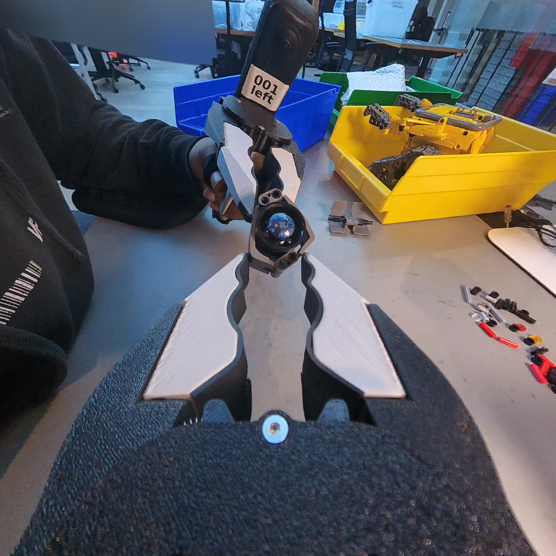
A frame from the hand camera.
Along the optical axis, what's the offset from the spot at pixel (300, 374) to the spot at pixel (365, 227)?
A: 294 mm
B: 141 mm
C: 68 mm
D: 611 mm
B
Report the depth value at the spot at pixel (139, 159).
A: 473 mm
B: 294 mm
B
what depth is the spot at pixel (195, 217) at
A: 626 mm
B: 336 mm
B
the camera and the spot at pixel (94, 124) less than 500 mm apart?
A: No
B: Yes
B
